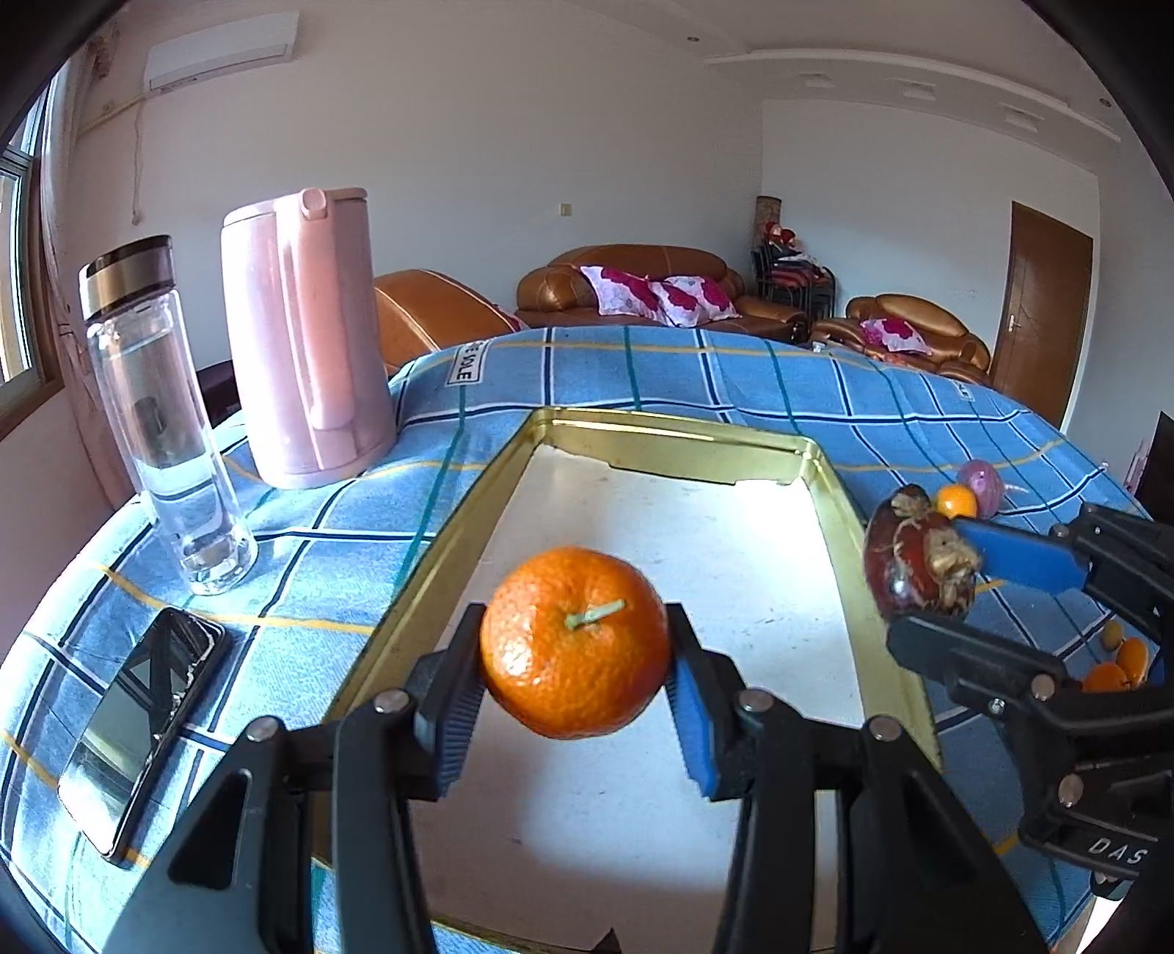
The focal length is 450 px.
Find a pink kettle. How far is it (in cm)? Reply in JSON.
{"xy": [309, 338], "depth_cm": 22.2}
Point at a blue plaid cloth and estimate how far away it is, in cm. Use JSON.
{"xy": [661, 382], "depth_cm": 40.1}
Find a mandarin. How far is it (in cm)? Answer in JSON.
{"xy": [577, 643], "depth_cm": 8.7}
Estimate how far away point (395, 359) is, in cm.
122.7
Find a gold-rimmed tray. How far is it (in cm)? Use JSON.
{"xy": [456, 529], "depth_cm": 20.2}
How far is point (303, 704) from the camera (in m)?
0.16
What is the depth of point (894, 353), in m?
2.43
